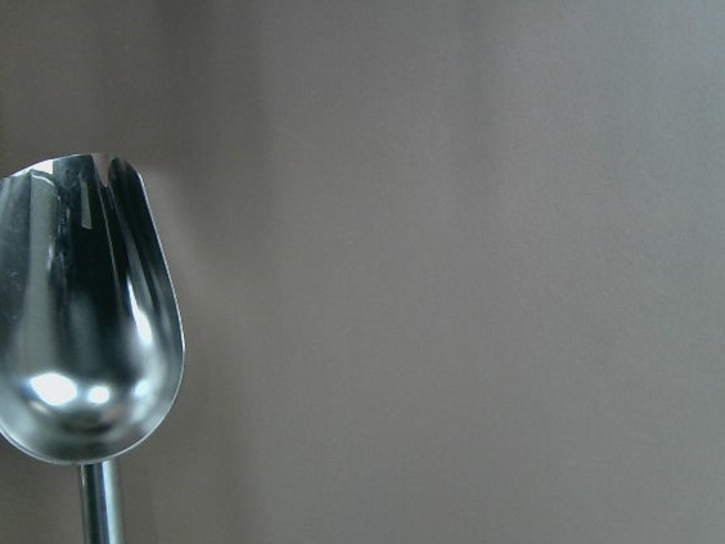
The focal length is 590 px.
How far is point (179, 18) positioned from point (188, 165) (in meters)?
0.072

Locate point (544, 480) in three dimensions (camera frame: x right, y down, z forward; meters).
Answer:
(0.103, 0.118, 0.341)

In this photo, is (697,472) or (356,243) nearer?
(356,243)

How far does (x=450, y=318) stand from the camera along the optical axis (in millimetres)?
324

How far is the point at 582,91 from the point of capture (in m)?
0.308

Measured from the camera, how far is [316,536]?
340 millimetres

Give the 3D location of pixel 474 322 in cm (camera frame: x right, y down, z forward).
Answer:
(6.1, 2.7, 32.5)

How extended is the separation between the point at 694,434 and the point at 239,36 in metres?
0.330

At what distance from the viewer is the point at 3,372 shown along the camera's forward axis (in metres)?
0.279

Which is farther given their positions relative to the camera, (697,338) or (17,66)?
(697,338)

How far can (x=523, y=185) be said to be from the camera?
314mm

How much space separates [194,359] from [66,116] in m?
0.141

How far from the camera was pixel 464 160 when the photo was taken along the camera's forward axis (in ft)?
1.020

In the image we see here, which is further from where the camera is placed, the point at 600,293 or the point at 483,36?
the point at 600,293

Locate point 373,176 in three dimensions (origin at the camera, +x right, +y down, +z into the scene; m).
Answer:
(0.006, -0.050, 0.310)

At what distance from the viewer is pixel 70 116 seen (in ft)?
0.977

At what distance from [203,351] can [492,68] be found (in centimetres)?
21.3

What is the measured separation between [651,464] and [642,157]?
0.174m

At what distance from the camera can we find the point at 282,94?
0.989 ft

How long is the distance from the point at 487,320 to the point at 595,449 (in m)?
0.099

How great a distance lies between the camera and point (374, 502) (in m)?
0.338
